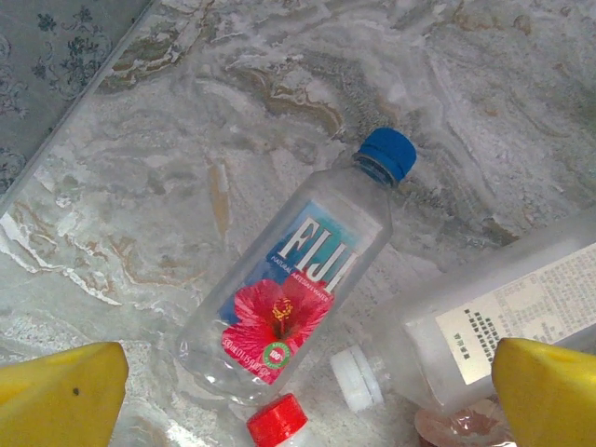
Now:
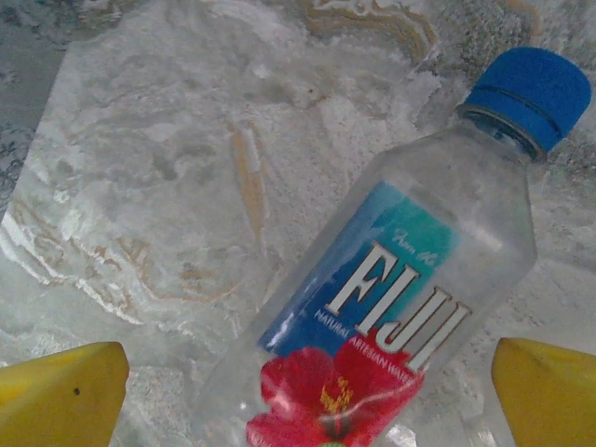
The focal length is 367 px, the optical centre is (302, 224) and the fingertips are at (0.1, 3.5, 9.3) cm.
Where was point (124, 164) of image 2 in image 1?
[123, 181]
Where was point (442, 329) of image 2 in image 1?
[344, 266]
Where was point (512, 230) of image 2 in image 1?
[380, 215]
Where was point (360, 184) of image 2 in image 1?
[299, 190]
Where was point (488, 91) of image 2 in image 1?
[369, 147]
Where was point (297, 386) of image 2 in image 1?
[258, 303]
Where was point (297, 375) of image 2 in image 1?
[258, 297]
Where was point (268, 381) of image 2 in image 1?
[239, 302]
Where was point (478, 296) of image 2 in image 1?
[362, 247]
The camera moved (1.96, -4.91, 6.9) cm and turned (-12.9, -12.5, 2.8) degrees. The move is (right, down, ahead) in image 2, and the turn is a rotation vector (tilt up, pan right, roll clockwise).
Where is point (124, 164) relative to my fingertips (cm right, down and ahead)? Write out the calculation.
In image 1: (123, 181)
Lens distortion: small
Without the rotation = (123, 181) rotated by (12.9, 12.5, -2.8) degrees = (204, 107)
Shift in x = 204 - 124 = 80 px
Pixels from centre = 204 - 302 = -98 px
Depth = (focal length * move right - pixels from centre * move ahead) / shift = (367 * 1.96 - (-98) * 6.9) / 80 = (719.32 - (-676.2)) / 80 = 1395.52 / 80 = 17.4 cm
Right of the camera = (x - centre x) * depth / focal length = (124 - 302) * 17.4 / 367 = -8.4 cm
Down from the camera = (y - centre y) * depth / focal length = (164 - 224) * 17.4 / 367 = -2.8 cm
Offset = (right, down, depth) - fingertips = (-8.4, -2.8, 17.4) - (0.1, 3.5, 9.3) = (-8.5, -6.3, 8.1) cm
Between the fingers? no
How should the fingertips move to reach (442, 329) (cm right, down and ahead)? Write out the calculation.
In image 1: (344, 266)
Lens distortion: small
Without the rotation = (344, 266) rotated by (12.9, 12.5, -2.8) degrees = (429, 178)
Shift in y = 178 - 329 = -151 px
Pixels from centre = 178 - 224 = -46 px
Depth = (focal length * move down - pixels from centre * move ahead) / shift = (367 * (-4.91) - (-46) * 6.9) / (-151) = (-1801.97 - (-317.4)) / (-151) = -1484.57 / (-151) = 9.8 cm
Right of the camera = (x - centre x) * depth / focal length = (442 - 302) * 9.8 / 367 = 3.7 cm
Down from the camera = (y - centre y) * depth / focal length = (329 - 224) * 9.8 / 367 = 2.8 cm
Offset = (right, down, depth) - fingertips = (3.7, 2.8, 9.8) - (0.1, 3.5, 9.3) = (3.6, -0.7, 0.5) cm
Between the fingers? maybe
